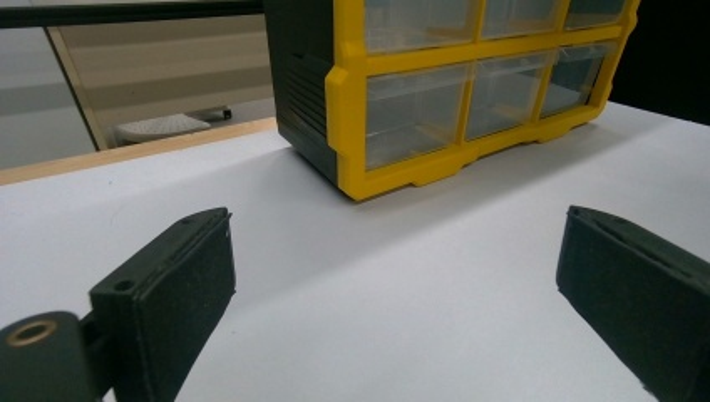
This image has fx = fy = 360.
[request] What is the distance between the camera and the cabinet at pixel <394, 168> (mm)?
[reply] Its depth is about 321 millimeters.
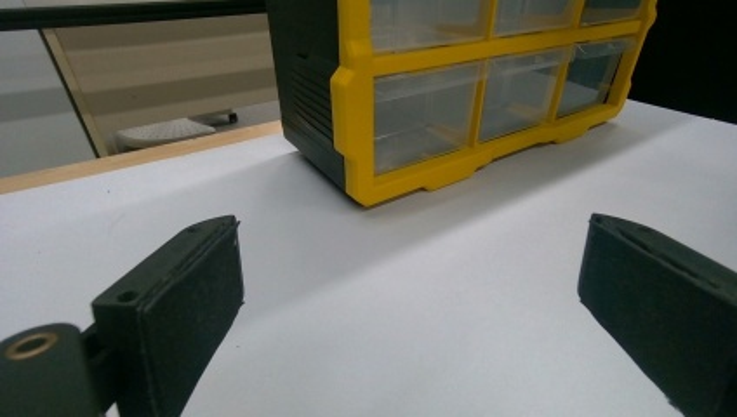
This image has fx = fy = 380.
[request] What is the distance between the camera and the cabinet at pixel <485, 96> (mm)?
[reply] Its depth is about 342 millimeters.
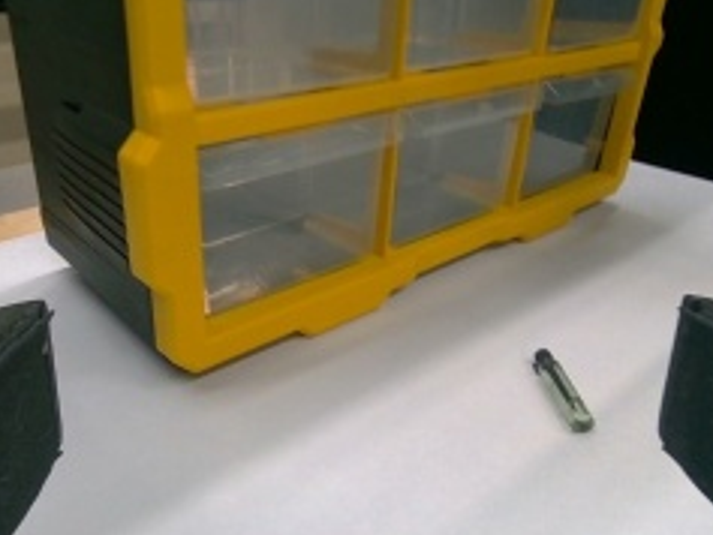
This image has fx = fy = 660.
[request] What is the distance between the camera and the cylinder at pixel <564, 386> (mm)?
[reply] Its depth is about 298 millimeters.
